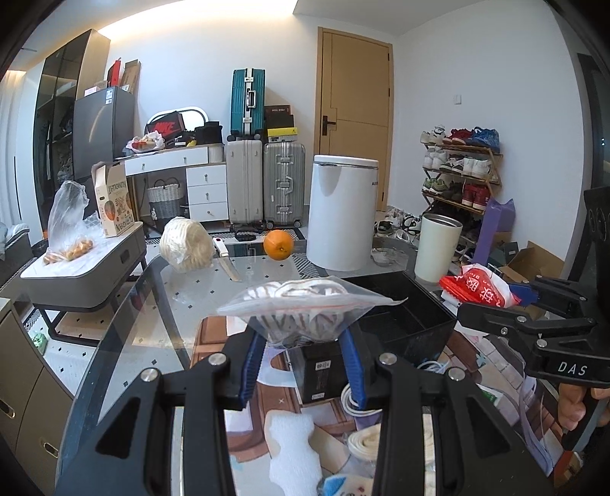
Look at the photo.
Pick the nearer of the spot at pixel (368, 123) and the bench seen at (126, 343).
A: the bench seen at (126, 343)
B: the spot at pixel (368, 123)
A: the bench seen at (126, 343)
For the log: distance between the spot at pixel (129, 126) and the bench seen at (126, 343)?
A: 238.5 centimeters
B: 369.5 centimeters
A: 238.5 centimeters
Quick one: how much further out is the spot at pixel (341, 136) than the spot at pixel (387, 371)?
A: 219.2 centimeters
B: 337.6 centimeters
A: 219.2 centimeters
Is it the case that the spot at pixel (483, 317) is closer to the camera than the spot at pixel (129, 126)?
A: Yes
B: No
A: Yes
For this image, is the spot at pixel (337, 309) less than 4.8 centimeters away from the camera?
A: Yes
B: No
B: No
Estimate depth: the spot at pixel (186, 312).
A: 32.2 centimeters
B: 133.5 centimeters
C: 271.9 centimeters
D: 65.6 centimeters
A: 32.2 centimeters
